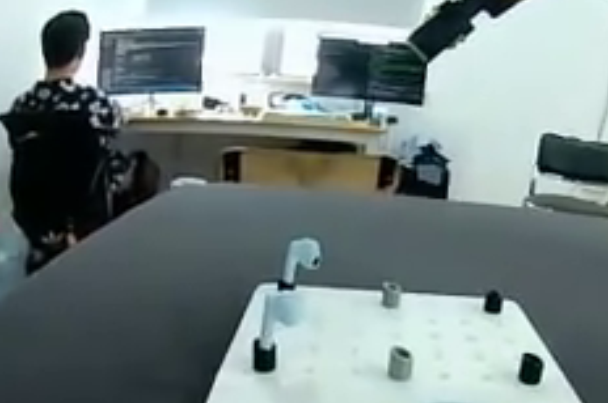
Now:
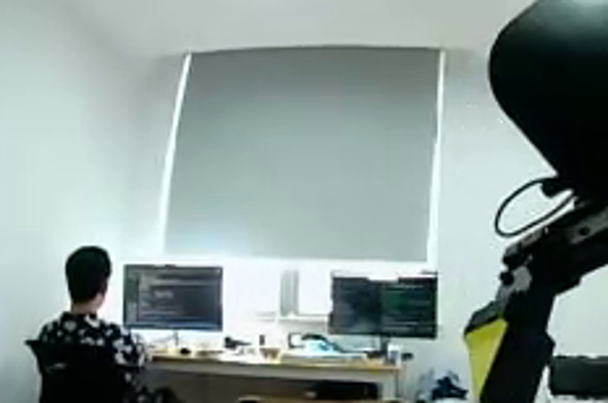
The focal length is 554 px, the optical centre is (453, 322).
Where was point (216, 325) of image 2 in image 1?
[195, 86]
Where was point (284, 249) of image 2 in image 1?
[271, 10]
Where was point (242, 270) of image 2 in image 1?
[225, 30]
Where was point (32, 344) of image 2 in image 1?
[4, 118]
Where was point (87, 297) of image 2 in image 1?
[63, 61]
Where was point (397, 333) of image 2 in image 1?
[382, 97]
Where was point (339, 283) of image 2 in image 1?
[326, 45]
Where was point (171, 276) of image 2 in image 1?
[150, 39]
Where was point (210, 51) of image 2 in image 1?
out of view
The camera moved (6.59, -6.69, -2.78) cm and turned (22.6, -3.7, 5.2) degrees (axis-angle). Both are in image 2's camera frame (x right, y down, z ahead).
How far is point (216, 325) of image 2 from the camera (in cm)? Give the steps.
Match in image 1: (195, 86)
Lens distortion: too large to triangulate
Estimated depth: about 260.3 cm
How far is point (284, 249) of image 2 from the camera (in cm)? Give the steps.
Match in image 1: (271, 10)
Lens distortion: too large to triangulate
Estimated depth: about 283.2 cm
